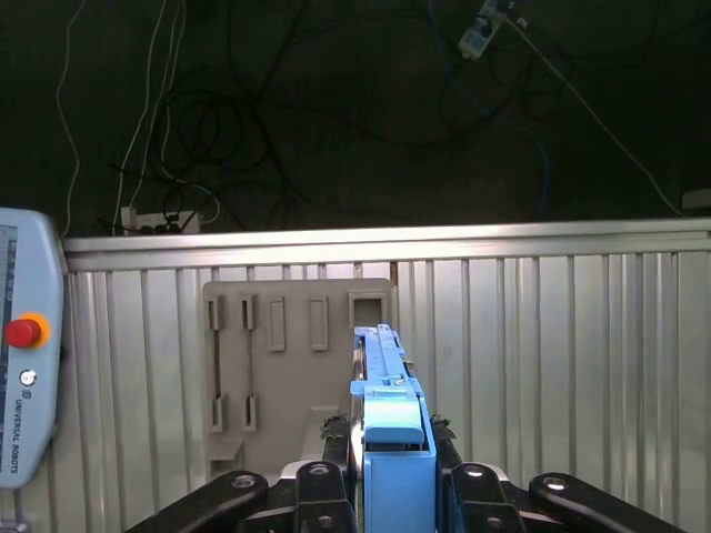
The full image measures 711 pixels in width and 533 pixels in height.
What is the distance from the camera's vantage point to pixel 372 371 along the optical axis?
18.5 centimetres

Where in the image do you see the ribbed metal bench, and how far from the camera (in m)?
(554,365), 0.494 m

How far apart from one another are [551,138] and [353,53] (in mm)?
635

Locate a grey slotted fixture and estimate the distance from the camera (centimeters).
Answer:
(279,365), 48.3 centimeters

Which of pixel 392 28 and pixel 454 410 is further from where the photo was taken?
pixel 392 28

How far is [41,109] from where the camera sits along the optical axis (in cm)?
131.1

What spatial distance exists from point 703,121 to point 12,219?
5.519 ft

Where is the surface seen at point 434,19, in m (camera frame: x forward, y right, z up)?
(1.267, 0.232, 0.734)

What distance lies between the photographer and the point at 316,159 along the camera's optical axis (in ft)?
4.279

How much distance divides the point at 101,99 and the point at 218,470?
127.8cm

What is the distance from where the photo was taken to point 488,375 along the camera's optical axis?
494 millimetres

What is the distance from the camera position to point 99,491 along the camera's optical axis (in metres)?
0.498

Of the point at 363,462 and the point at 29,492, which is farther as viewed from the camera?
the point at 29,492

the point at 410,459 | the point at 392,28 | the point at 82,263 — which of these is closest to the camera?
the point at 410,459

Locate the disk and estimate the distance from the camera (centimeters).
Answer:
[380,361], 20.0 centimeters

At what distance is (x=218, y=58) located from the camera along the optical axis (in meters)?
1.292

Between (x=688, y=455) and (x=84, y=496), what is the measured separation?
2.278ft

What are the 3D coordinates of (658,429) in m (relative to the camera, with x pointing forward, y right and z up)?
(0.499, 0.348, -0.181)

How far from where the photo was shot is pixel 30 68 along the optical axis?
1.308 meters

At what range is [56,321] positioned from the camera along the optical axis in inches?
17.81

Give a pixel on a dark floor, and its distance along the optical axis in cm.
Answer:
[367, 57], 127.7 cm
